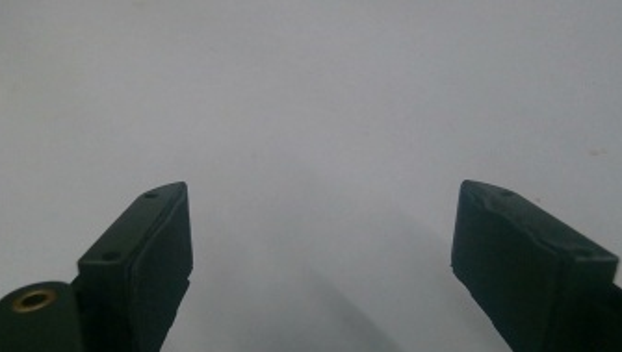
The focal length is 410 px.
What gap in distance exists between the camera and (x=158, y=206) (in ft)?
0.265

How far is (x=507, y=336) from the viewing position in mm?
81

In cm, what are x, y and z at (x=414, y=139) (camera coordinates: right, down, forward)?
(4.5, -1.6, 17.8)

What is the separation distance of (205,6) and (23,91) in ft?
0.355

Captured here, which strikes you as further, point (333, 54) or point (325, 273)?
point (333, 54)

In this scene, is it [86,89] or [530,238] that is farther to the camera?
[86,89]

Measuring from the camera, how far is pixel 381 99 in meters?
0.193

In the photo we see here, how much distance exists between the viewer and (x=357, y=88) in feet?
0.645

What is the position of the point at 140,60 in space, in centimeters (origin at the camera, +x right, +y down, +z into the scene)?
(-8.6, -5.9, 19.9)

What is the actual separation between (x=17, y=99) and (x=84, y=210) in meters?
0.078

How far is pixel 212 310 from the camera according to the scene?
0.125 m

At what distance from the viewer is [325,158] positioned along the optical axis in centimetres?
16.7

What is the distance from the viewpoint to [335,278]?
135 mm

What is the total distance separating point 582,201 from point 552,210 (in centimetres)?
1.5

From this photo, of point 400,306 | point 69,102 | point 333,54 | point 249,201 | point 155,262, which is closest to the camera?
point 155,262

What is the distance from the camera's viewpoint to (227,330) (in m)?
0.122

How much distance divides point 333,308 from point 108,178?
0.323 ft

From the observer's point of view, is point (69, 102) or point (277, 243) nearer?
point (277, 243)

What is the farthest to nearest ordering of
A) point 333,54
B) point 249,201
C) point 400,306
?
point 333,54 → point 249,201 → point 400,306

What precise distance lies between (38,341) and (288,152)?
0.124 m

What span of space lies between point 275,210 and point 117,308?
0.294 ft

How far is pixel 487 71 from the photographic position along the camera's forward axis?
212 millimetres

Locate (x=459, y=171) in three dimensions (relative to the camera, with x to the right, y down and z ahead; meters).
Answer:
(0.060, -0.002, 0.168)
